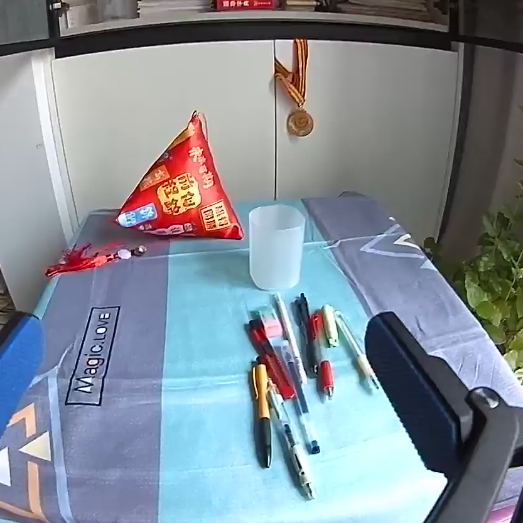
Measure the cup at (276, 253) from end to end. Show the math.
Actual size ≈ 11.6 cm
Endpoints: (276, 204), (276, 290)
Size in the image = 290 - 204 = 86 px
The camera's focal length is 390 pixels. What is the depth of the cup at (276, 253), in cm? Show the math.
Distance from the camera = focal length · actual size / size in the image = 390 · 11.6 / 86 = 52.6 cm
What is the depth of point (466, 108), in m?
0.898
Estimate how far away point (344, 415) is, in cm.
31.7
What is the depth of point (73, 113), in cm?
86.6
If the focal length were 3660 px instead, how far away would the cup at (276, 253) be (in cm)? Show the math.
Distance from the camera = focal length · actual size / size in the image = 3660 · 11.6 / 86 = 493.7 cm
